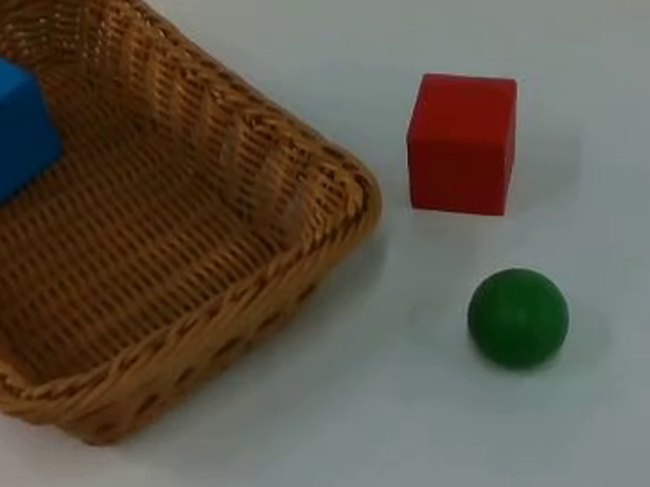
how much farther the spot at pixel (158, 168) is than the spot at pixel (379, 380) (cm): 10.0
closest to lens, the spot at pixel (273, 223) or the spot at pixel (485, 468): spot at pixel (485, 468)
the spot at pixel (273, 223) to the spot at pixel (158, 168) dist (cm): 8.3
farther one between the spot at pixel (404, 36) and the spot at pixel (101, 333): spot at pixel (404, 36)
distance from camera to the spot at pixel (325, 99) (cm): 62.5
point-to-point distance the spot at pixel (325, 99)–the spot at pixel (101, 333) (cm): 20.3
